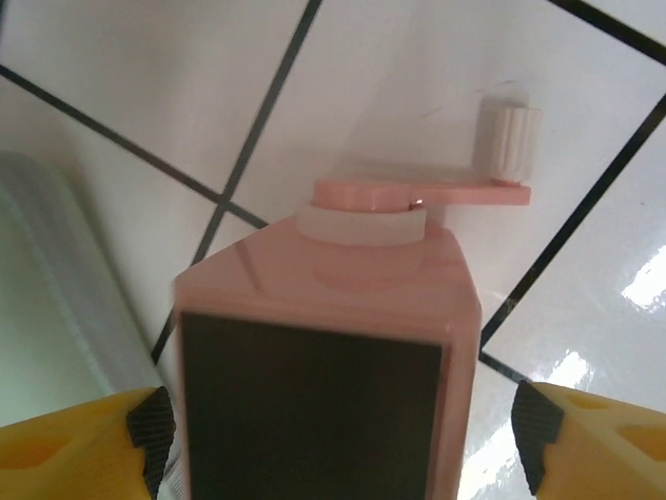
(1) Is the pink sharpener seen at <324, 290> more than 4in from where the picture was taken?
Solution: nope
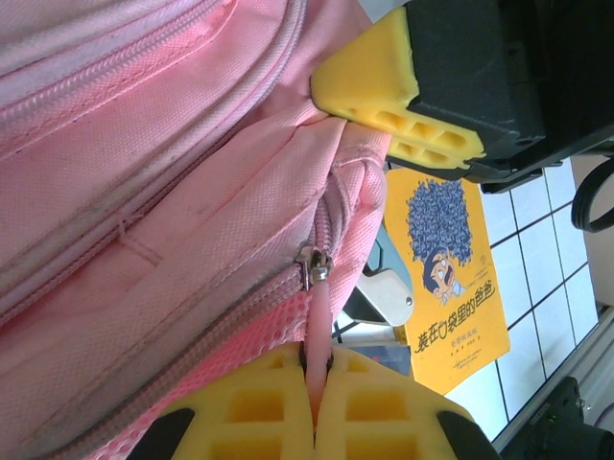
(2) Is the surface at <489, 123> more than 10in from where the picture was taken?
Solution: nope
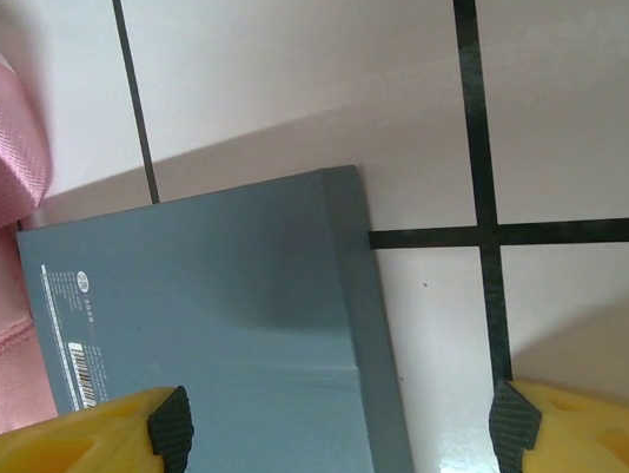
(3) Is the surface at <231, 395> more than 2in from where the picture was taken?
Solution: yep
